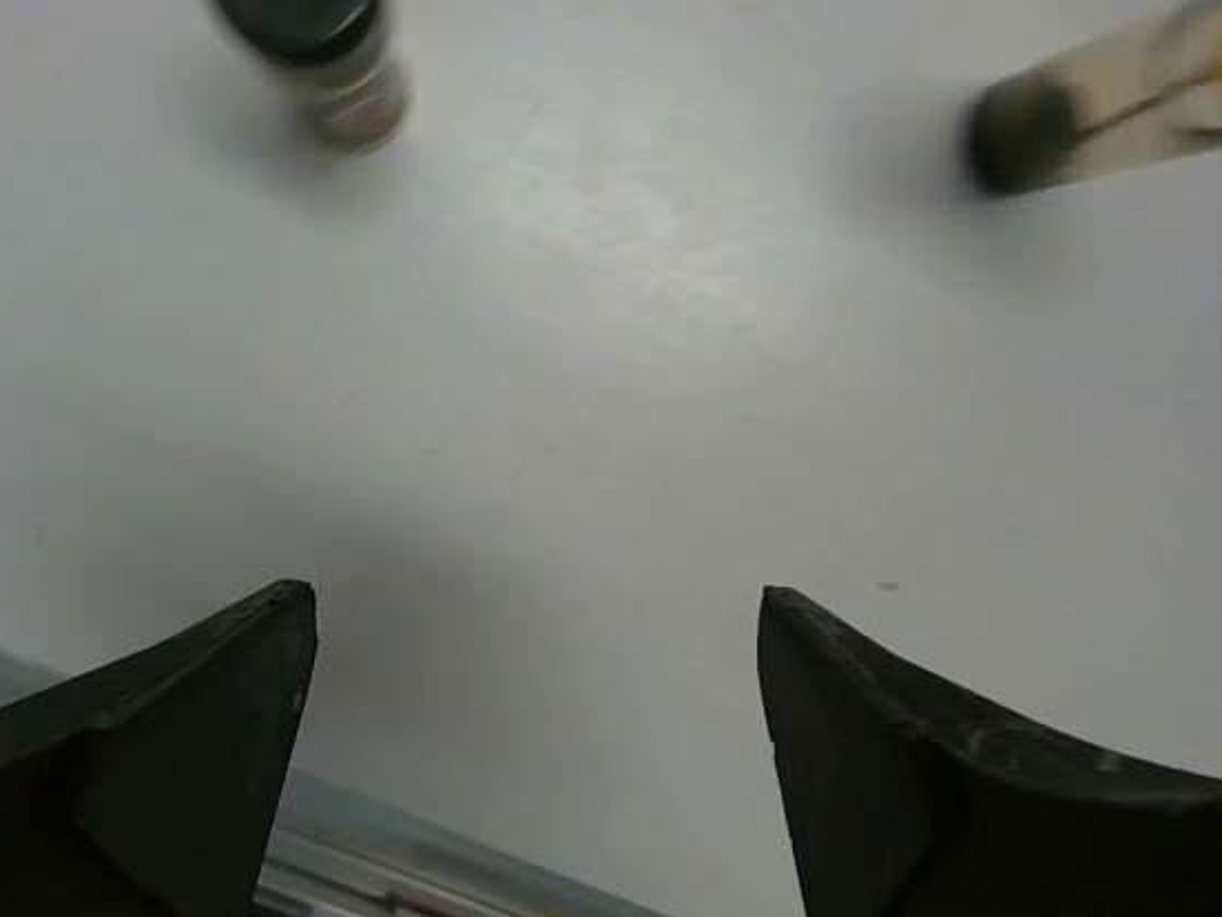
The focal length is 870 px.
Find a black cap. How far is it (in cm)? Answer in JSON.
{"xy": [302, 12], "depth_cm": 19.2}
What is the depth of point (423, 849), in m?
0.346
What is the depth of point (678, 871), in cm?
36.2
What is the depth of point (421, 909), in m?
0.351
